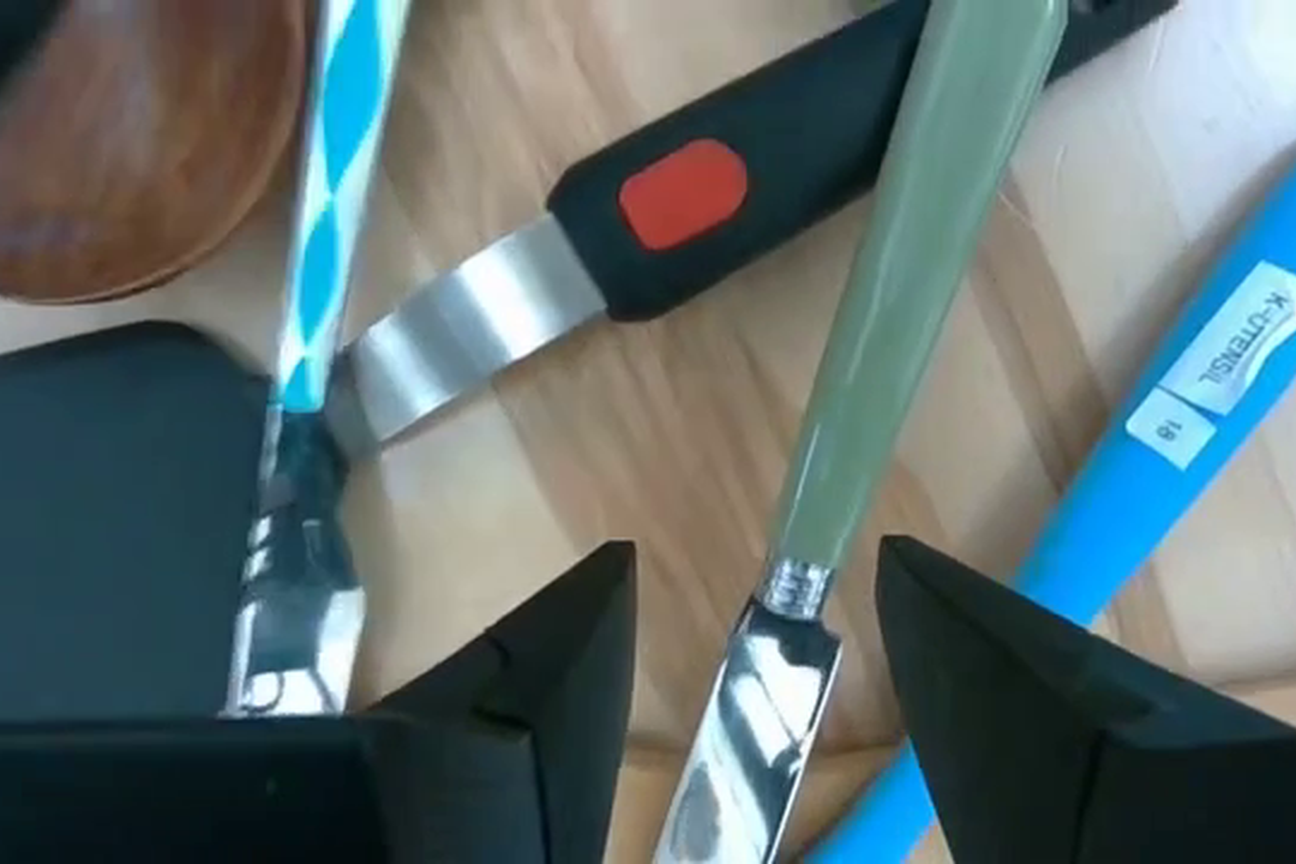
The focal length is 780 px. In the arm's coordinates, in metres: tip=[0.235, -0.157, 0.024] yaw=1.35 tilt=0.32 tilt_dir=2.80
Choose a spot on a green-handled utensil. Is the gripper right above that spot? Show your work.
Green-handled utensil: at (918, 265)
Where the gripper would land: (739, 533)
Gap right in the image ~ 0.026 m
Gap up in the image ~ 0.046 m
Image right, in the arm's axes = (cos(yaw), sin(yaw)) = (cos(1.35), sin(1.35)) = (0.219, 0.976)
Image up, in the arm's axes = (-sin(yaw), cos(yaw)) = (-0.976, 0.219)
Move = gap right * image right + gap up * image up = 0.026 * (0.219, 0.976) + 0.046 * (-0.976, 0.219) = (-0.039, 0.035) m
Target = tip + move = (0.235, -0.157) + (-0.039, 0.035) = (0.196, -0.122) m
Distance to move = sqrt((-0.039)**2 + 0.035**2) = 0.052 m
Lined up (within 0.02 m)? 0.052 >= 0.02, so no
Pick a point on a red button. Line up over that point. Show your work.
Red button: at (690, 193)
Where the gripper would land: (739, 533)
Gap right in the image ~ -0.010 m
Gap up in the image ~ 0.056 m
Image right, in the arm's axes = (cos(yaw), sin(yaw)) = (cos(1.35), sin(1.35)) = (0.219, 0.976)
Image up, in the arm's axes = (-sin(yaw), cos(yaw)) = (-0.976, 0.219)
Move = gap right * image right + gap up * image up = -0.010 * (0.219, 0.976) + 0.056 * (-0.976, 0.219) = (-0.057, 0.003) m
Target = tip + move = (0.235, -0.157) + (-0.057, 0.003) = (0.178, -0.154) m
Distance to move = sqrt((-0.057)**2 + 0.003**2) = 0.057 m
Lined up before the move (within 0.02 m)? 0.057 >= 0.02, so no
